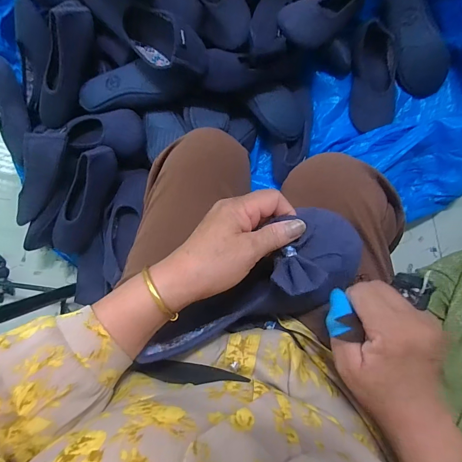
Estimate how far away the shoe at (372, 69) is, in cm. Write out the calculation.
Edge pixels: (372, 19), (372, 130)
Physical size across the line of sight ≈ 25.2 cm
Size in the image = 130 − 19 = 111 px
Focal length ≈ 320 px
Distance from the camera = focal length × physical size ÷ size in the image = 320 × 25.2 ÷ 111 = 72.6 cm
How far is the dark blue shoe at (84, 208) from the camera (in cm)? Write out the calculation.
Edge pixels: (106, 146), (67, 254)
Physical size across the line of sight ≈ 25.5 cm
Size in the image = √((106 − 67)² + (254 − 146)²) = 115 px
Distance from the camera = focal length × physical size ÷ size in the image = 320 × 25.5 ÷ 115 = 71.0 cm
